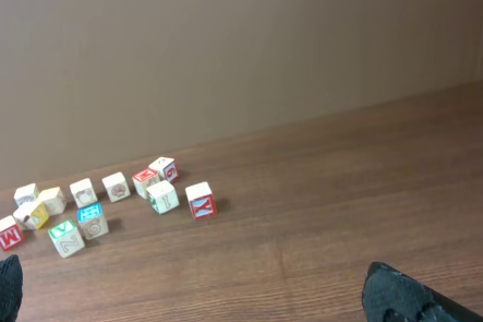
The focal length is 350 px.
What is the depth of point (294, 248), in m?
0.355
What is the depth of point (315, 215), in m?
0.392
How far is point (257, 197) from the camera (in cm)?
44.9
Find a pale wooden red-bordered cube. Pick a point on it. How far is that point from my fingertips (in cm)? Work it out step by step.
Where the fingertips would meet: at (192, 278), depth ≈ 9.5 cm
Pale wooden red-bordered cube: at (200, 194), depth ≈ 43.4 cm
Forward = object depth - fingertip depth = 43.4 - 9.5 = 33.9 cm
Right of the fingertips ≈ 0.9 cm
Down from the fingertips ≈ 2.1 cm
Straight-line distance = sqrt(forward^2 + right^2 + down^2) = sqrt(33.9^2 + 0.9^2 + 2.1^2) = 34.0 cm
